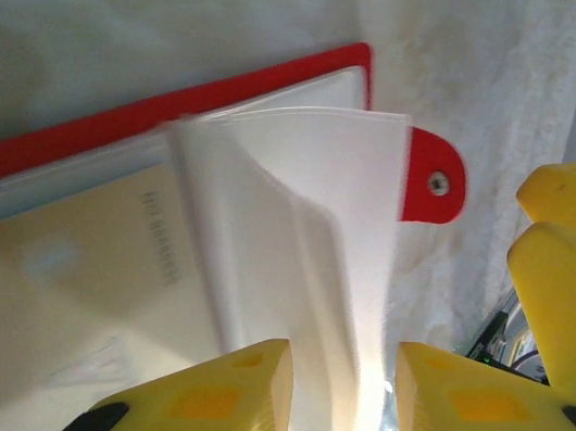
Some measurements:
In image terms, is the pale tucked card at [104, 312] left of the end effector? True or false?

True

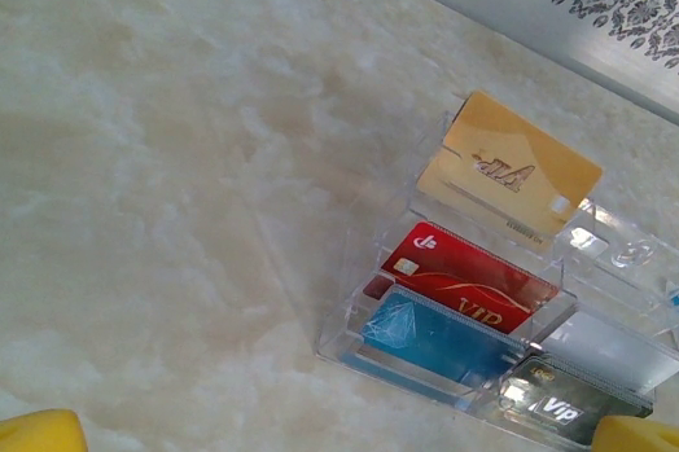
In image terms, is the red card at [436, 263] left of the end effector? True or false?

False

